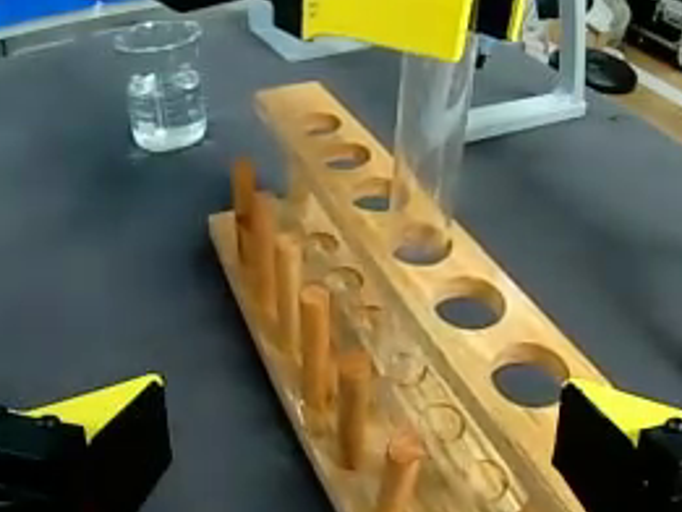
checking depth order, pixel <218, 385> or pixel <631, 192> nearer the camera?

Pixel <218, 385>.

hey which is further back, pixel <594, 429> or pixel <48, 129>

Pixel <48, 129>.

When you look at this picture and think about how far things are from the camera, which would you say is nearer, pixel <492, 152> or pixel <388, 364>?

Pixel <388, 364>.

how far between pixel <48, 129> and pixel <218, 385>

Approximately 12.2 in.

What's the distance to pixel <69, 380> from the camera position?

Approximately 9.2 in.

